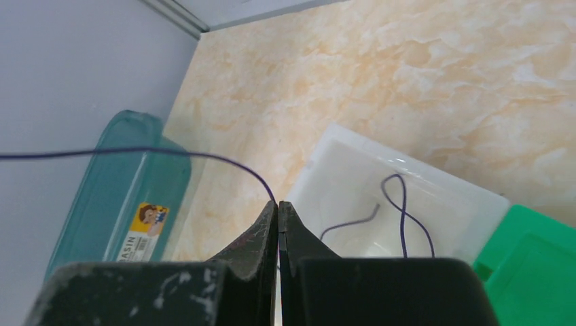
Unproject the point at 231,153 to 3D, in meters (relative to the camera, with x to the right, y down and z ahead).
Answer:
(-0.080, -0.017, 0.413)

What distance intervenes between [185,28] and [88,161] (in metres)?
0.329

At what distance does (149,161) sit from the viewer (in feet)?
1.283

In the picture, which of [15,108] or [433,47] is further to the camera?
[15,108]

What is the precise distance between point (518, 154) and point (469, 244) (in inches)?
4.17

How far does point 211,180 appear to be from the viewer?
1.393ft

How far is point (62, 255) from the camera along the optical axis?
20.94 inches

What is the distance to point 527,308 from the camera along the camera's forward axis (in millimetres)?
174

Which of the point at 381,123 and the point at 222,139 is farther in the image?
the point at 222,139

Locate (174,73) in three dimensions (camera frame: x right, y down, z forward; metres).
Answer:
(-0.243, -0.195, 0.624)

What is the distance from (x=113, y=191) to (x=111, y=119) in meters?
0.138

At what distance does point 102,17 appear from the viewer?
20.56 inches

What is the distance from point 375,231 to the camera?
247 mm

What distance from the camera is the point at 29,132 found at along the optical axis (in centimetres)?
48.4

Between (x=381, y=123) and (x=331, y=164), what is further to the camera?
(x=381, y=123)

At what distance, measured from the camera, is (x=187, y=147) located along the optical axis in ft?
1.636

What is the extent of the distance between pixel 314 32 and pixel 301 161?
17.3 centimetres

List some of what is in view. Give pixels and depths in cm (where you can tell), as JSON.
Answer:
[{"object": "purple cable", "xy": [136, 149]}, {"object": "white tray", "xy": [339, 176], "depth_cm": 23.0}, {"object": "wire", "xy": [101, 151]}]
